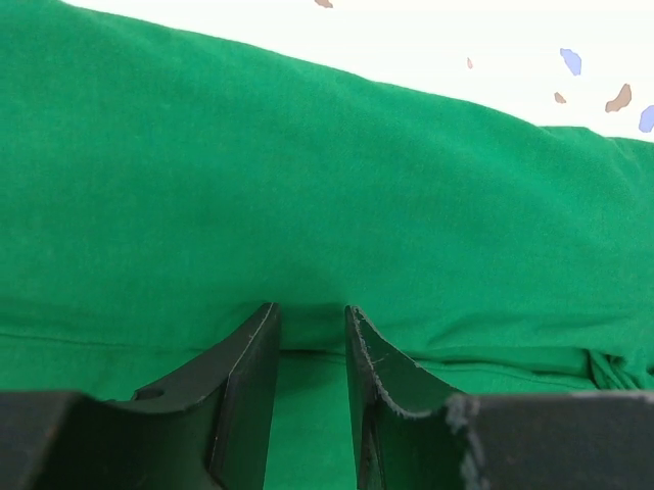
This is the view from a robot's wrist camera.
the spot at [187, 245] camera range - 13.7 cm
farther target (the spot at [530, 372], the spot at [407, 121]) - the spot at [530, 372]
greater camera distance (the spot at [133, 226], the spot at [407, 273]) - the spot at [407, 273]
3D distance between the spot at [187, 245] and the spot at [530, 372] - 16.4 cm
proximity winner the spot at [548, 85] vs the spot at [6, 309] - the spot at [6, 309]
